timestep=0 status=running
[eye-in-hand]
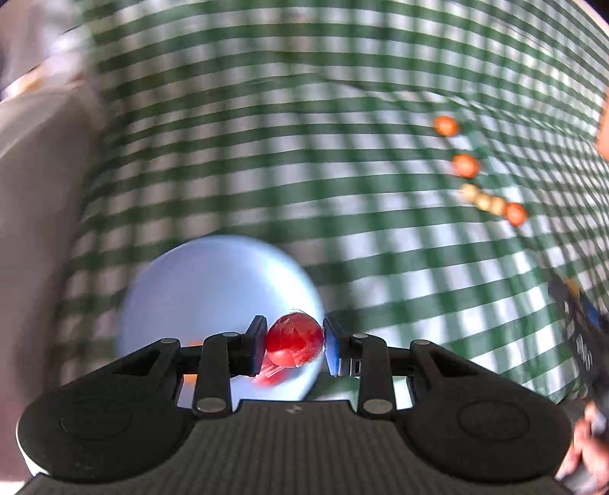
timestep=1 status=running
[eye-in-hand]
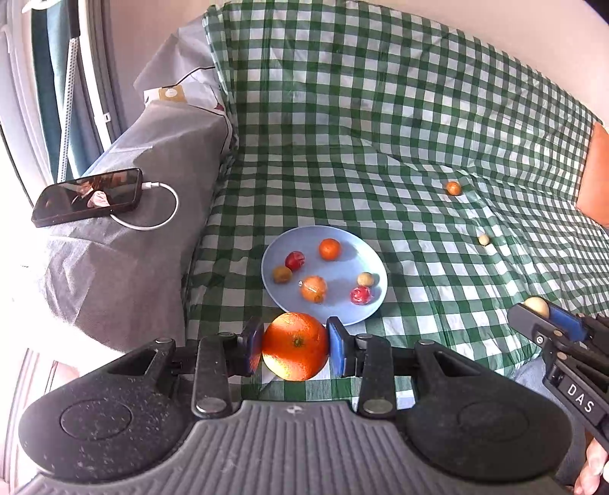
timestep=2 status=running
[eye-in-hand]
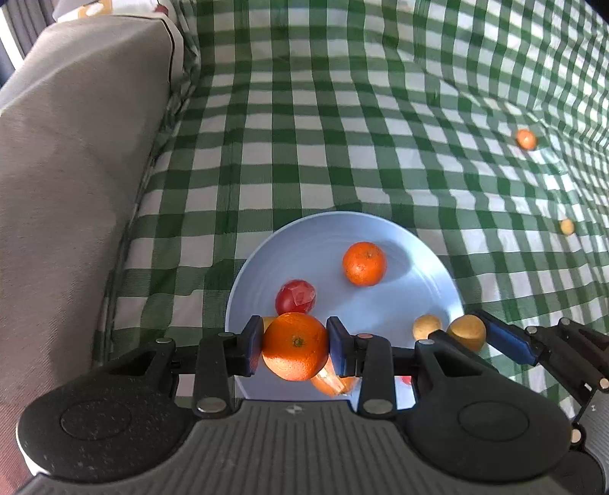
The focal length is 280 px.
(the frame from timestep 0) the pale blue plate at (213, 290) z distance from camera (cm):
28
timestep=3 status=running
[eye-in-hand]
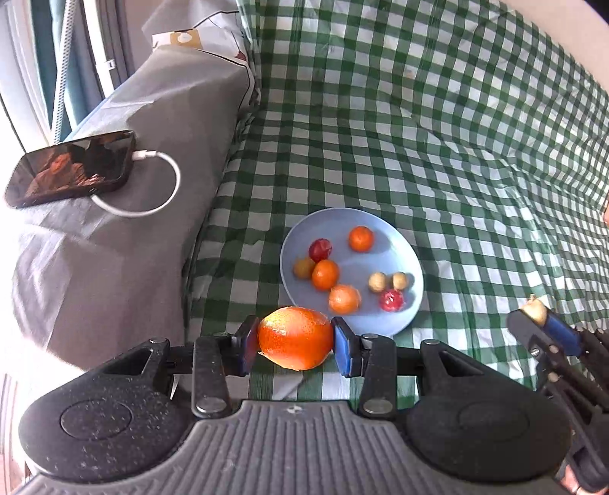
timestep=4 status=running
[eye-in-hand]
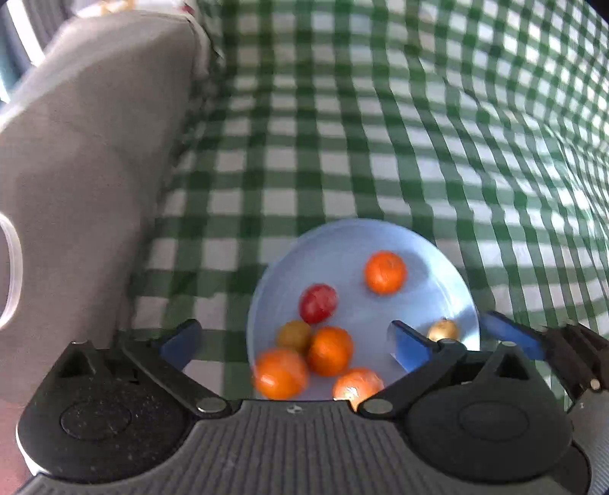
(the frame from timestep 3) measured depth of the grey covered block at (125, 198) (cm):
22
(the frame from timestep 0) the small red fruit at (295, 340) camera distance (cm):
13
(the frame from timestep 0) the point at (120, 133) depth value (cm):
39
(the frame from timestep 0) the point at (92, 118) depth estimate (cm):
31
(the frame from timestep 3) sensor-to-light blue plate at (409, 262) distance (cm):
38
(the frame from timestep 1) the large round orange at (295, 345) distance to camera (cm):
13
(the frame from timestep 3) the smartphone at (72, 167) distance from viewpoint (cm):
20
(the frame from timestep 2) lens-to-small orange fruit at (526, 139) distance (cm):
35
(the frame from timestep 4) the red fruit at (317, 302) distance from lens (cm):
21
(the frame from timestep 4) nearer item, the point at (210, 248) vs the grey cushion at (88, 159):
grey cushion at (88, 159)
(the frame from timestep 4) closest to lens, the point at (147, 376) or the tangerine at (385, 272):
point at (147, 376)
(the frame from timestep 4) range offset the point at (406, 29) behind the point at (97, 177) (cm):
16
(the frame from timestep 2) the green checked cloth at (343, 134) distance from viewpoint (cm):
32
